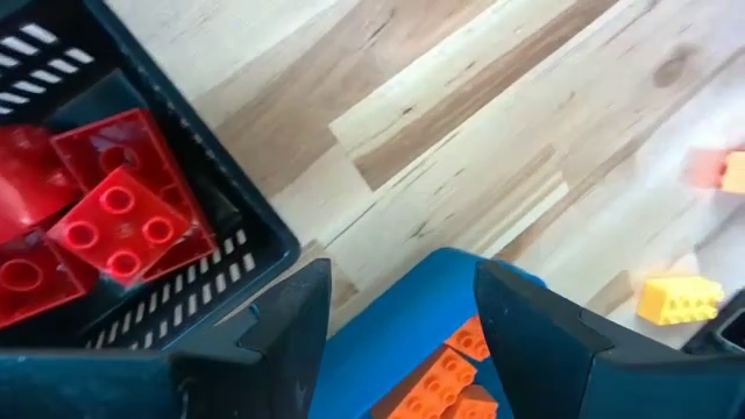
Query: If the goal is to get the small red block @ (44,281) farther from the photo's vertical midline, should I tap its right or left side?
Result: Right.
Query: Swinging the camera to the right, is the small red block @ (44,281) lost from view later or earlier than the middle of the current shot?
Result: Earlier.
